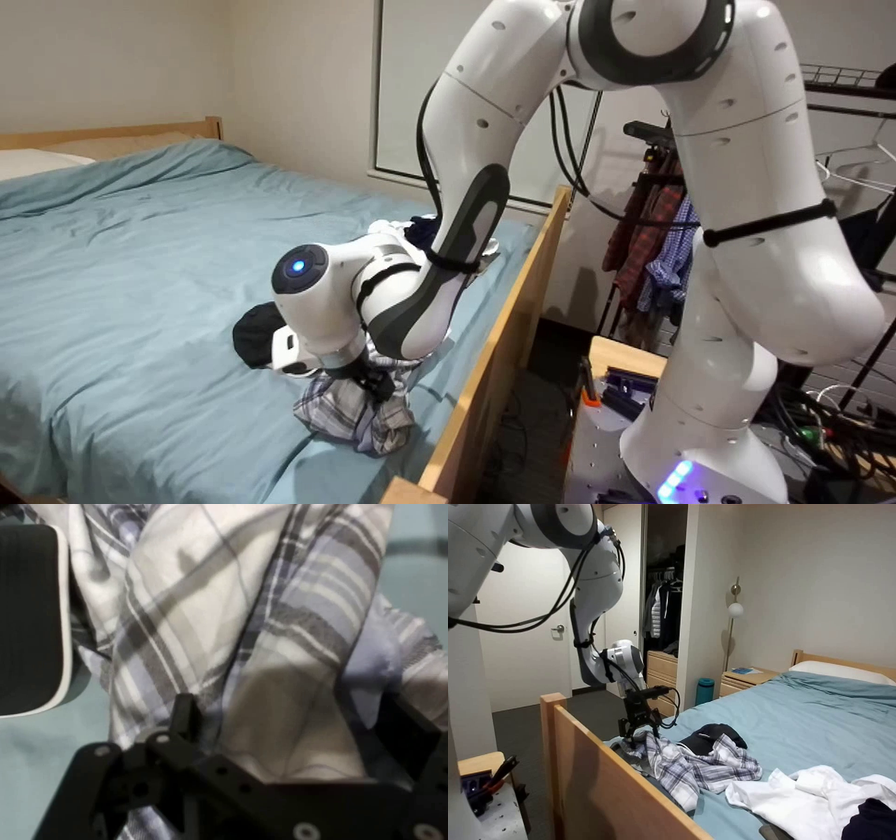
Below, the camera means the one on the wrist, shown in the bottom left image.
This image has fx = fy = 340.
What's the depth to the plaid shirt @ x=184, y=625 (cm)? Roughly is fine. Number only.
15
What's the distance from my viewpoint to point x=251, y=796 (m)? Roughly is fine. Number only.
0.08
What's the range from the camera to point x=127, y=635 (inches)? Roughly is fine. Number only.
6
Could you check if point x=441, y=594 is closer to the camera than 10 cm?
No.
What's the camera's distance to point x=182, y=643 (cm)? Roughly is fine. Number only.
15
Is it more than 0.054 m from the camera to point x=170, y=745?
Yes.
